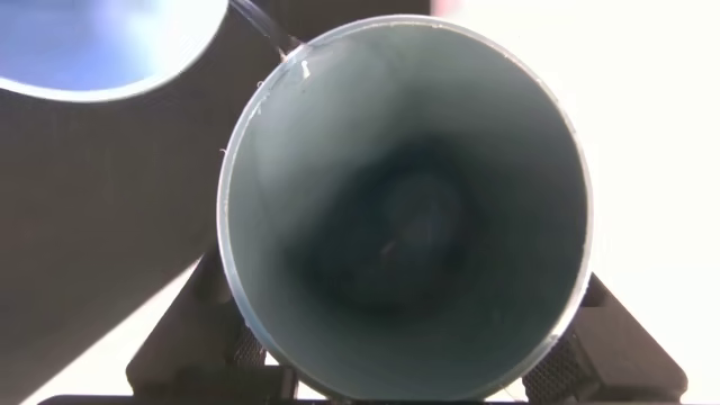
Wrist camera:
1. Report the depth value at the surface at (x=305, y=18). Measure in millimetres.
266 mm.
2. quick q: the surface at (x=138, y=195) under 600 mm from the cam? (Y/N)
Y.
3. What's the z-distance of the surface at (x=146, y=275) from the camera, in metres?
0.327 m.
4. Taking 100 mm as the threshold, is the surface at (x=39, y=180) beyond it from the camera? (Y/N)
Y.
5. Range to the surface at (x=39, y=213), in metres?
0.228 m.
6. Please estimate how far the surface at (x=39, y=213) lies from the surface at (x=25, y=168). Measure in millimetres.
37 mm.
